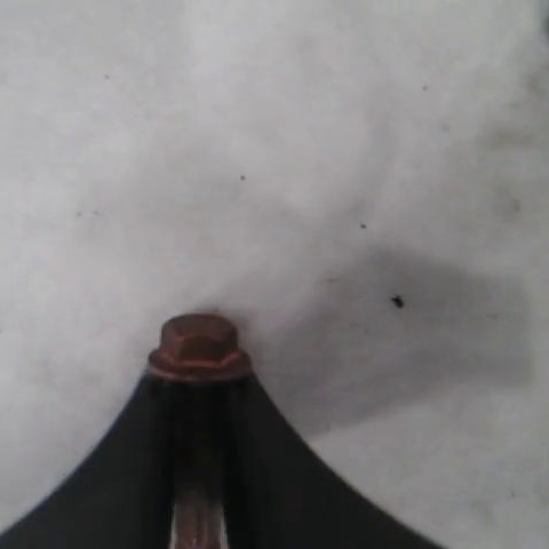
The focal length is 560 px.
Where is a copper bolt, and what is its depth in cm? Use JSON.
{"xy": [199, 347], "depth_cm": 11.3}
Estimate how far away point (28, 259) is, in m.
0.125
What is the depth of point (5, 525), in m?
0.129
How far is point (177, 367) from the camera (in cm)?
11.1
